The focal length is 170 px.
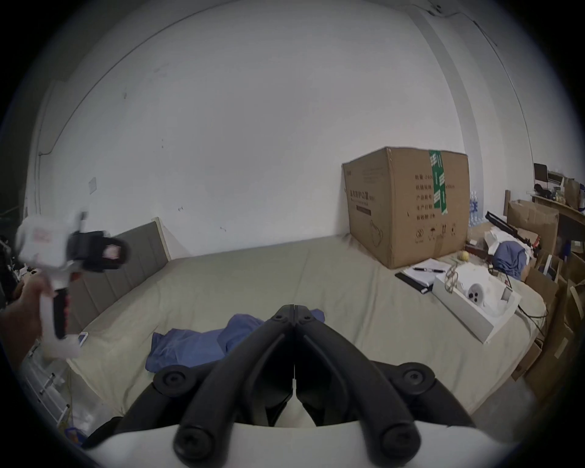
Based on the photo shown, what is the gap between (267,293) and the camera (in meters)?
0.644

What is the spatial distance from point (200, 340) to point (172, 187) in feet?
3.978

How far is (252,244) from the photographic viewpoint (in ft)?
4.153

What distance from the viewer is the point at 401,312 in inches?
16.29

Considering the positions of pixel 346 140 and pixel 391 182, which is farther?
pixel 346 140

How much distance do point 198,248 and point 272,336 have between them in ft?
4.631

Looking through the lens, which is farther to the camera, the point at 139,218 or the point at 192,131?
the point at 139,218

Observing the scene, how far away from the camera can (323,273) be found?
0.730m

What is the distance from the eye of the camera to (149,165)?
1.072m

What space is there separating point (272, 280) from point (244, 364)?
2.327 ft

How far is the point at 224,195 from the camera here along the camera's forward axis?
3.833 feet

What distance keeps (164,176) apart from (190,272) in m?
0.831

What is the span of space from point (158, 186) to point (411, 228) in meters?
1.721

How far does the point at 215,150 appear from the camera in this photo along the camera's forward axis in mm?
1076

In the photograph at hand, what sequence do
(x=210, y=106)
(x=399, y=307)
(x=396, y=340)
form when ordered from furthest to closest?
(x=210, y=106), (x=399, y=307), (x=396, y=340)

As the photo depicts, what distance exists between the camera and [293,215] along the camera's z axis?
1215mm

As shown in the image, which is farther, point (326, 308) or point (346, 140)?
point (346, 140)

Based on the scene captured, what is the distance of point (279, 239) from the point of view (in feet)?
4.132

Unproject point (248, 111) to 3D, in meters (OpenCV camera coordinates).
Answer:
(-0.308, -0.874, 1.004)

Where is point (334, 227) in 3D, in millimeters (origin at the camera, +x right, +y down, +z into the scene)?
(305, -53, 1239)

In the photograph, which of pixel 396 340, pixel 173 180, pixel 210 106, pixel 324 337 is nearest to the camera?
pixel 324 337

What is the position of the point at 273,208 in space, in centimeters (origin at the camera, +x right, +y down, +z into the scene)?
(-13.4, -18.3, 119.9)

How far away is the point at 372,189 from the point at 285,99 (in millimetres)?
887
